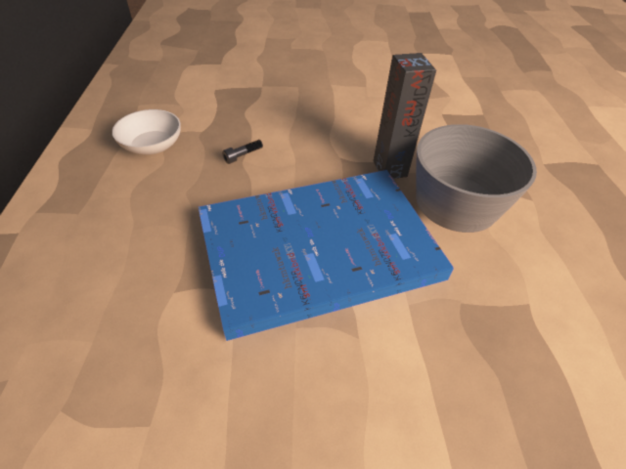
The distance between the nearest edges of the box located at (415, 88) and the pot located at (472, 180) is 6 mm.
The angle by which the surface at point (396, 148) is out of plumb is 0 degrees.
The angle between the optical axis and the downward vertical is 41 degrees.
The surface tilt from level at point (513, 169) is 79 degrees.
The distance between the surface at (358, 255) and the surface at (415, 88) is 178 mm.
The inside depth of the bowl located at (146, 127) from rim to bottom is 22 mm.
